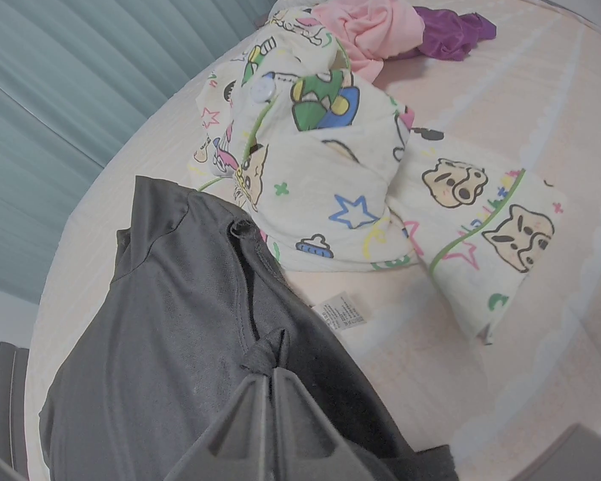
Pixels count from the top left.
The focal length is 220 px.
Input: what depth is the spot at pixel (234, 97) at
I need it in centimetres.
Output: 17.9 centimeters
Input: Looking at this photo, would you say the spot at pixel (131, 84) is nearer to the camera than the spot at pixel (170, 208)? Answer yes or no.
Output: no
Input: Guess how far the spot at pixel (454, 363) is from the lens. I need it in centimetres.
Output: 9.2 centimeters
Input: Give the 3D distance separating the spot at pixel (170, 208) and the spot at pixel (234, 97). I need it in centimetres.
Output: 14.7 centimeters
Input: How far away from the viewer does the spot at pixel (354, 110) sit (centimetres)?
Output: 12.7 centimeters
